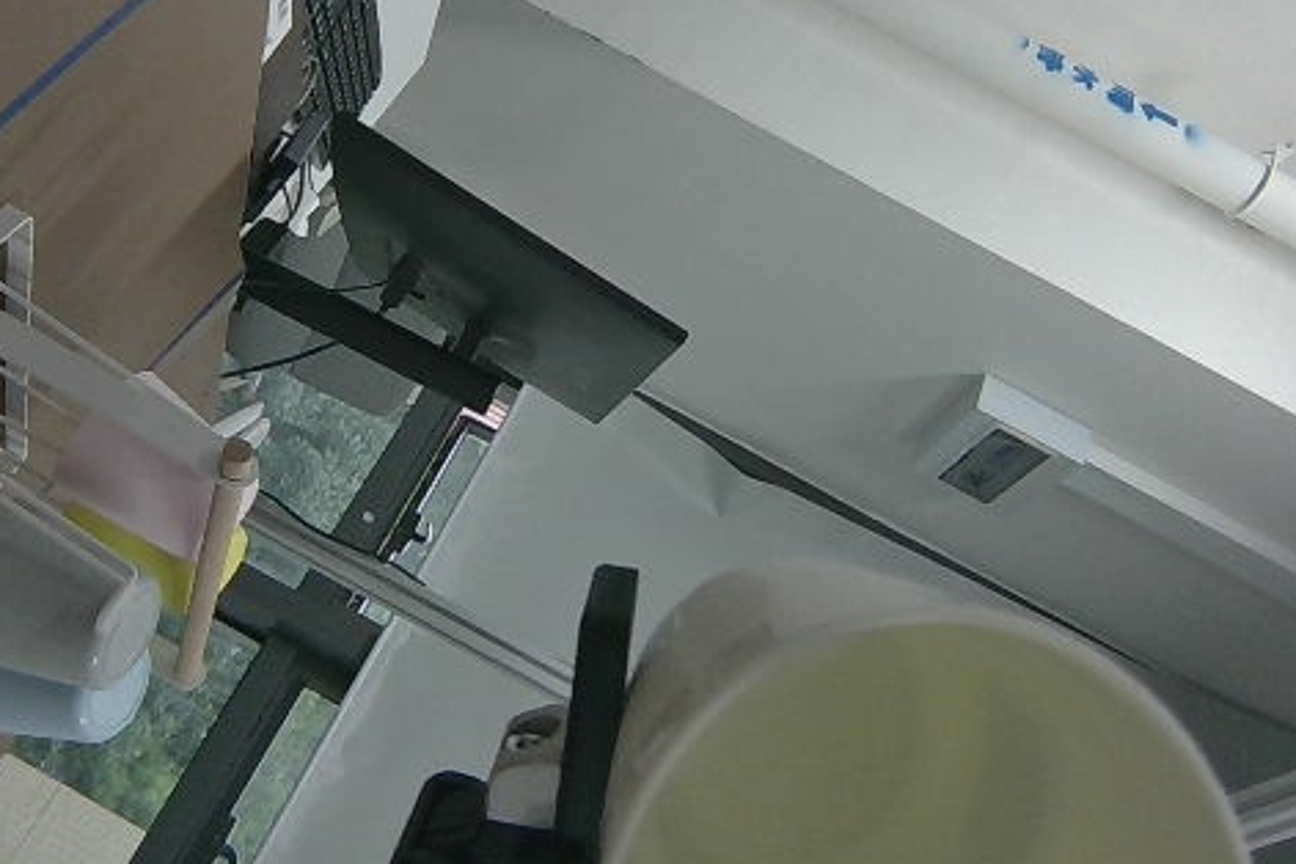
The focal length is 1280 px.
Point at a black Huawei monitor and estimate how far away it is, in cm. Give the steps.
Location: (529, 309)
Endpoints: (337, 189), (640, 384)
Apparent size = √((640 − 337)² + (384 − 189)²) = 360 px
True size ≈ 31.6 cm
Depth = focal length × true size / apparent size = 1280 × 31.6 / 360 = 112.4 cm
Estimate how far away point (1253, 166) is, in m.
2.41
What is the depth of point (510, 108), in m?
2.59
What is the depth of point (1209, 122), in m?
2.76
